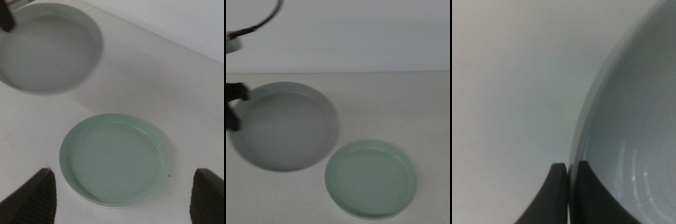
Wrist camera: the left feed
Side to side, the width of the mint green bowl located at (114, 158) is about 18.6cm.
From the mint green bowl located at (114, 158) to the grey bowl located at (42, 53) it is 21.3cm.
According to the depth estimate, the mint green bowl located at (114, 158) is 48.8cm from the camera.
